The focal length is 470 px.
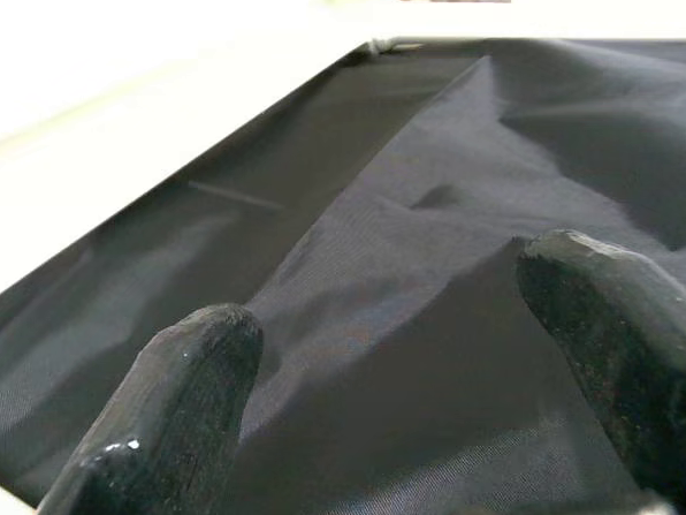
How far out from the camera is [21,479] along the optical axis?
0.12 metres

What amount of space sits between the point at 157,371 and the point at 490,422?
0.09 m

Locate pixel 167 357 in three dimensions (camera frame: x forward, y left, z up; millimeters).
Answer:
(72, 27, -16)

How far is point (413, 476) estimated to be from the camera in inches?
4.29

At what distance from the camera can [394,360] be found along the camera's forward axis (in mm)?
138

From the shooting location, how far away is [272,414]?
12.2cm

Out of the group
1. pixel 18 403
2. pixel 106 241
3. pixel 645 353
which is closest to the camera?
pixel 645 353

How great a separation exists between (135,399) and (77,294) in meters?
0.14

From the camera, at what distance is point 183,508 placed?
0.216 ft

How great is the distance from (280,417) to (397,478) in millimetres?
33

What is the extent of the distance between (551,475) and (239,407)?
7.5 cm

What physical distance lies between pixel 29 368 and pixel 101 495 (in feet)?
0.39

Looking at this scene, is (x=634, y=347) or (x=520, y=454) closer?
(x=634, y=347)

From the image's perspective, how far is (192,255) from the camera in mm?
196

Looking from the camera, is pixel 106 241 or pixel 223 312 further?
pixel 106 241

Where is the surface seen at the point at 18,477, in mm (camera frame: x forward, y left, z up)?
(121, 84, -57)

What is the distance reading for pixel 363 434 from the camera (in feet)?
0.39

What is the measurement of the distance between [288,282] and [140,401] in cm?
10.5

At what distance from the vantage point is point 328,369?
0.442 feet

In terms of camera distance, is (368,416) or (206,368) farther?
(368,416)

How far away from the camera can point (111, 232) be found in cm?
20.9

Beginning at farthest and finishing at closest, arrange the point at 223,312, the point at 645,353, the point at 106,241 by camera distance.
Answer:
1. the point at 106,241
2. the point at 223,312
3. the point at 645,353

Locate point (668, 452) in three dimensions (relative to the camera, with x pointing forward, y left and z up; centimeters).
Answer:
(6.2, -4.4, -2.6)
